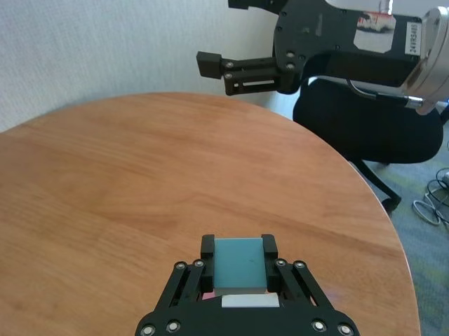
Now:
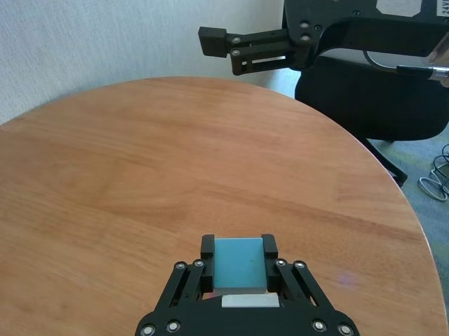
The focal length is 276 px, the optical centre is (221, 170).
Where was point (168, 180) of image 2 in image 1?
[163, 189]
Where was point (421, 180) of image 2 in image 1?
[415, 203]
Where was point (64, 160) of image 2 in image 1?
[65, 166]
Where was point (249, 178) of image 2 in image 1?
[240, 192]
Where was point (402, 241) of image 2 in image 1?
[382, 258]
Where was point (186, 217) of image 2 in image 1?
[178, 225]
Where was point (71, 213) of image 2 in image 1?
[68, 217]
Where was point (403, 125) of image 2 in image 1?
[396, 149]
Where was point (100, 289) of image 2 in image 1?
[91, 290]
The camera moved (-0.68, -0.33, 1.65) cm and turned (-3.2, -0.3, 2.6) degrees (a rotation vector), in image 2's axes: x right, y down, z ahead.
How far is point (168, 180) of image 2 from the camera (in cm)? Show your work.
Same point in image 1: (163, 189)
Lens distortion: small
With the camera's turn undone = (163, 189) rotated by (3.2, 0.3, -2.6) degrees = (165, 176)
Disparity in y = 176 − 180 = -4 px, too small to triangulate
Estimated depth ≈ 33.3 cm
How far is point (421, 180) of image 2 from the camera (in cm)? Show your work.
Same point in image 1: (415, 203)
Lens distortion: small
With the camera's turn undone = (415, 203) rotated by (3.2, 0.3, -2.6) degrees = (417, 179)
Disparity in x = 417 − 421 = -4 px, too small to triangulate
Estimated depth ≈ 125.5 cm
